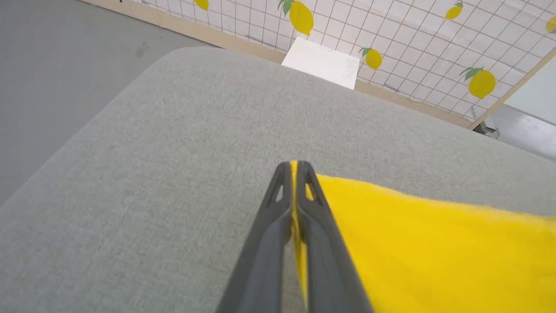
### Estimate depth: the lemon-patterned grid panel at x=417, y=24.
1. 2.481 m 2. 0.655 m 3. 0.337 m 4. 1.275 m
2. 0.655 m

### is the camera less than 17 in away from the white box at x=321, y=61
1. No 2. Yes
1. No

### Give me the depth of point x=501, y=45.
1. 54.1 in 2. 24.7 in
2. 24.7 in

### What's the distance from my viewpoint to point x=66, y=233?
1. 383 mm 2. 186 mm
2. 186 mm

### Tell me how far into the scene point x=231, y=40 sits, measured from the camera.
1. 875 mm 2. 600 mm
1. 875 mm

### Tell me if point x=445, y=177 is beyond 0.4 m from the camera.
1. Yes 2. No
2. No

